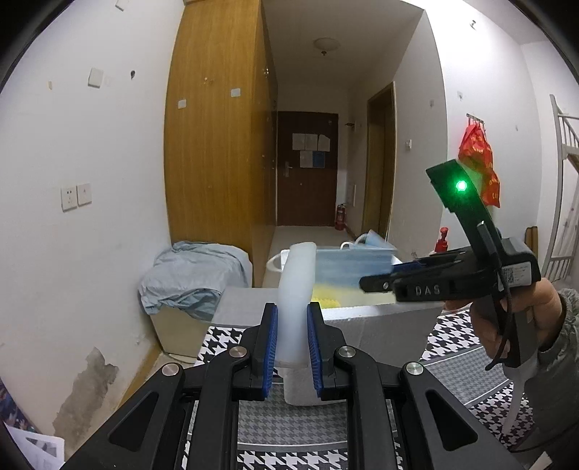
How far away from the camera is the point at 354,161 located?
10.377 feet

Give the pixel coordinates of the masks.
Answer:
(351, 263)

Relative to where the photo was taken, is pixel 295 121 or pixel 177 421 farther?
pixel 295 121

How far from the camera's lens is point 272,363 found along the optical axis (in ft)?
0.284

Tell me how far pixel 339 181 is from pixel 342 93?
1669 millimetres

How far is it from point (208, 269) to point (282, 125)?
3.173m

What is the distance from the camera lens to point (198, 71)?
992 mm

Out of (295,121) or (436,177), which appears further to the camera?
(295,121)

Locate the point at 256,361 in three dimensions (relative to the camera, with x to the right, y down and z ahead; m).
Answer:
(-0.013, 0.041, 0.076)

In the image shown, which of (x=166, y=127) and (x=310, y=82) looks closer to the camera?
(x=166, y=127)

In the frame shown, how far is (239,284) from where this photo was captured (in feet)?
4.182

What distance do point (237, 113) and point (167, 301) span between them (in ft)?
3.688

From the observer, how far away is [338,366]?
75 millimetres

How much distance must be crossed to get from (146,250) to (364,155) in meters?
2.736

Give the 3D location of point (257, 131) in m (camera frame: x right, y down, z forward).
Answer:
(-0.247, -0.893, 1.463)

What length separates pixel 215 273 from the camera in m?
1.104

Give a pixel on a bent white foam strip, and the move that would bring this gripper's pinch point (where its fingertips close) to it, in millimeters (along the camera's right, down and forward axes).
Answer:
(295, 275), offset (3, -19, 17)

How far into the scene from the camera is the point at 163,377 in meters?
0.061

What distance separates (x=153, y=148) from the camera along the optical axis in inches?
41.71
